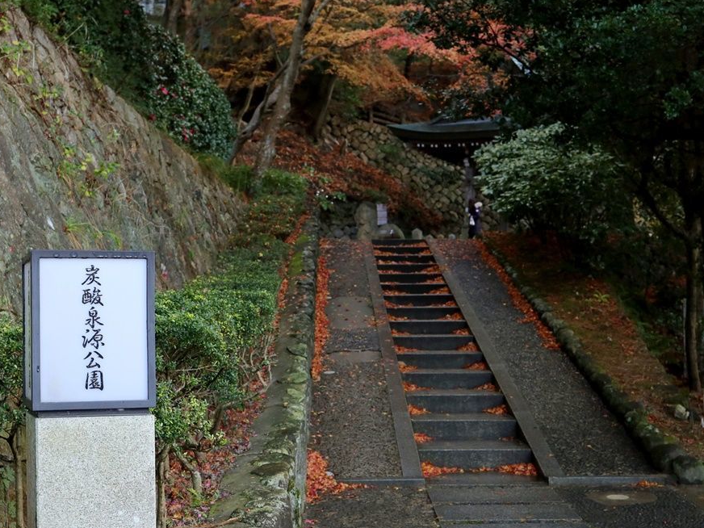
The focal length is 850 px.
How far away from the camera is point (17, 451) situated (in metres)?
3.61

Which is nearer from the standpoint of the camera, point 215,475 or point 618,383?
point 215,475

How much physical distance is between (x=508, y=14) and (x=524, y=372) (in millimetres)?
4158

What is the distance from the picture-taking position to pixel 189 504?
179 inches

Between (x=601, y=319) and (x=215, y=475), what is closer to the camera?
(x=215, y=475)

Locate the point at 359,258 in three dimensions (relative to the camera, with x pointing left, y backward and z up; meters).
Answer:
(-0.14, -16.14, 0.10)

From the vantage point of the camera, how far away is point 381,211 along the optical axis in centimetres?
2458

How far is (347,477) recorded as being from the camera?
25.3 ft

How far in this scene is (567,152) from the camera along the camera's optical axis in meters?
12.9

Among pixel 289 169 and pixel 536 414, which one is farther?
pixel 289 169

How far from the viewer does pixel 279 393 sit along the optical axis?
25.4 ft

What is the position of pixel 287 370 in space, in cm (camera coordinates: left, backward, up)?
(65, -860, -108)

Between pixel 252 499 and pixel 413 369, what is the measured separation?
245 inches

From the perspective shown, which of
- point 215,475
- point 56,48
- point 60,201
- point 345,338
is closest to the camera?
point 215,475

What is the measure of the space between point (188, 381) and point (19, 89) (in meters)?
4.12

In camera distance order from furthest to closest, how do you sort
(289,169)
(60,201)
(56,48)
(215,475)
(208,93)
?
(289,169) > (208,93) > (56,48) > (60,201) > (215,475)

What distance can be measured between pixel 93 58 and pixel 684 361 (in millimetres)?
8865

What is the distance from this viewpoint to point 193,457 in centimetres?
533

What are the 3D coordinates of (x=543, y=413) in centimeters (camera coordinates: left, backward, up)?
(-207, -928, -162)

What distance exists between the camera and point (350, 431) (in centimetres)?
865

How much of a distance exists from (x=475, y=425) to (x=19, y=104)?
18.0 feet

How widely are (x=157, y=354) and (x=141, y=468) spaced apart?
138 centimetres

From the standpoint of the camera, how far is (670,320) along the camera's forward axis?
13.3 metres
